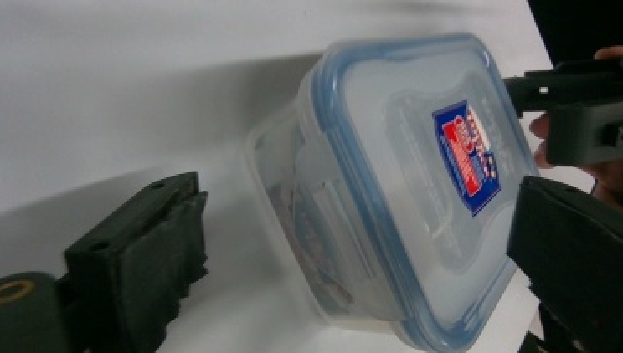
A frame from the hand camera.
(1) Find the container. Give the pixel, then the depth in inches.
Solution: x=404, y=188, 3.9 inches
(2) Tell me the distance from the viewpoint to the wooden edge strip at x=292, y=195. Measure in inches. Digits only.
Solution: No wooden edge strip in view
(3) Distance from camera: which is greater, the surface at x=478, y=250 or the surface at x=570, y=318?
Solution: surface at x=478, y=250
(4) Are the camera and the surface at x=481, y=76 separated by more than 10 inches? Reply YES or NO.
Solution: NO
